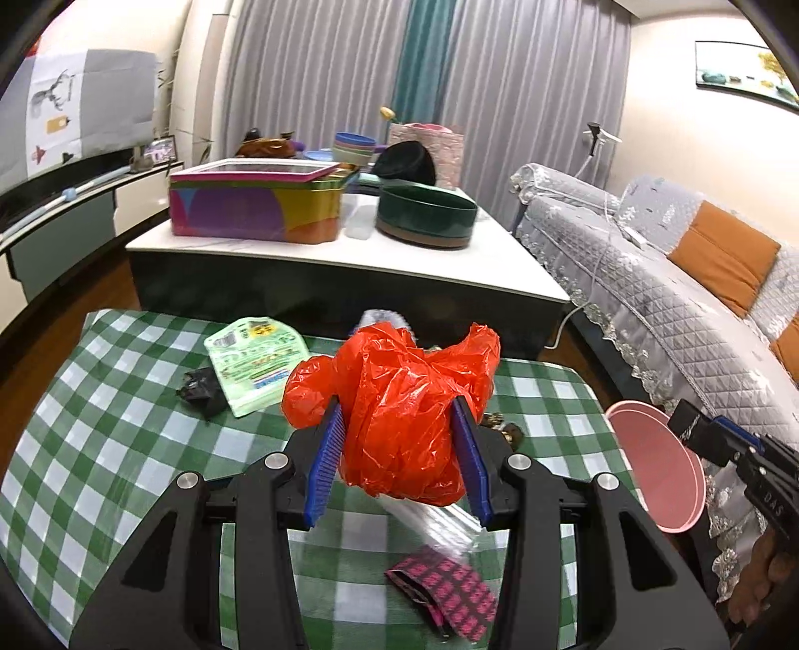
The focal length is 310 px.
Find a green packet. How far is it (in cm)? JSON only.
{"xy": [256, 353], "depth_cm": 27.7}
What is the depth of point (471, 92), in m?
1.614
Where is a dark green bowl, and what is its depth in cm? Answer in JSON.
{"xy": [425, 215], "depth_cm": 36.4}
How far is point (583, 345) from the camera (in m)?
1.035
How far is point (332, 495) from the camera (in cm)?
20.9
